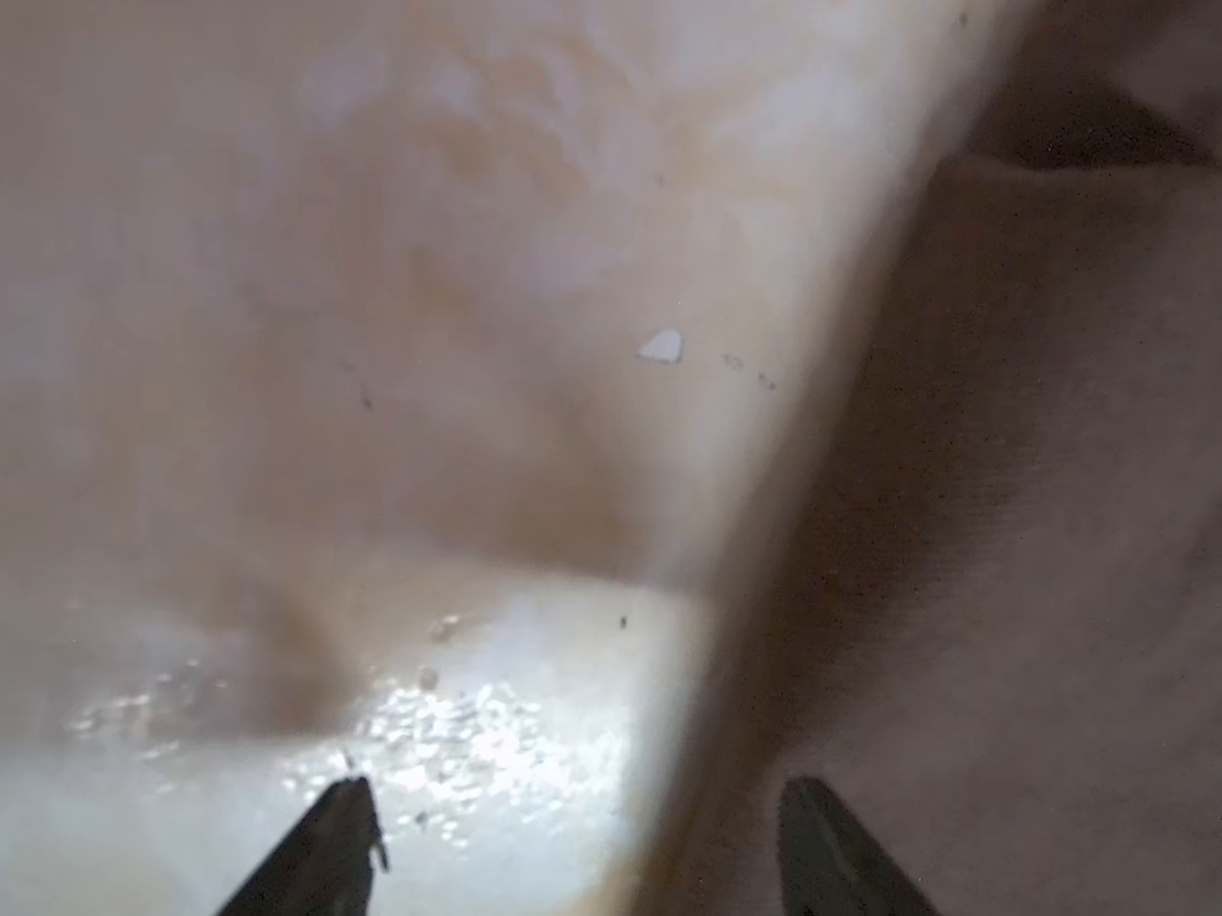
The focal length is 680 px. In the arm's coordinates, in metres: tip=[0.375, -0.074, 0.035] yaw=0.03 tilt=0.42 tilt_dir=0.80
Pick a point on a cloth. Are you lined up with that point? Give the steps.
Cloth: pixel (1141, 651)
Where the gripper would land: (530, 722)
Offset right in the picture ≈ 0.100 m
Offset up in the picture ≈ 0.010 m
Picture right, in the arm's axes = (cos(yaw), sin(yaw)) = (cos(0.03), sin(0.03)) = (1.000, 0.030)
Picture up, in the arm's axes = (-sin(yaw), cos(yaw)) = (-0.030, 1.000)
Move = offset right × picture right + offset up × picture up = 0.100 × (1.000, 0.030) + 0.010 × (-0.030, 1.000) = (0.100, 0.013) m
New position = tip + move = (0.375, -0.074) + (0.100, 0.013) = (0.475, -0.061) m
Length of the move = √(0.100² + 0.013²) = 0.101 m
Lined up (within 0.02 m)? 0.101 ≥ 0.02, so no
